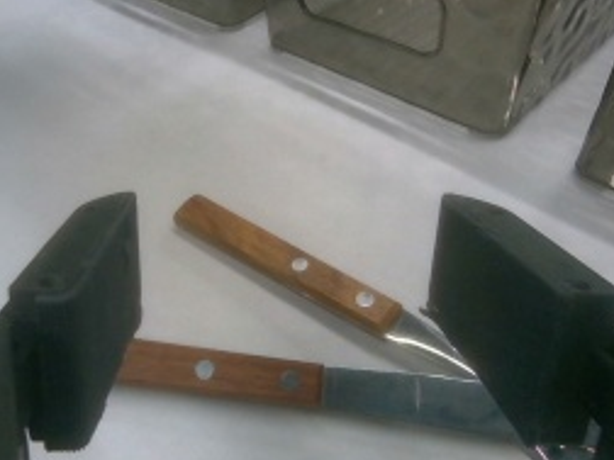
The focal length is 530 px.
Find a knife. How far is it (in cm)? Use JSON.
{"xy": [405, 397], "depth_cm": 15.5}
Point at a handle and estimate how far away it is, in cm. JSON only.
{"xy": [278, 259], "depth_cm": 19.5}
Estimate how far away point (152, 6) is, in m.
0.387
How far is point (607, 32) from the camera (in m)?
0.273
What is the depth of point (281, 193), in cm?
23.5
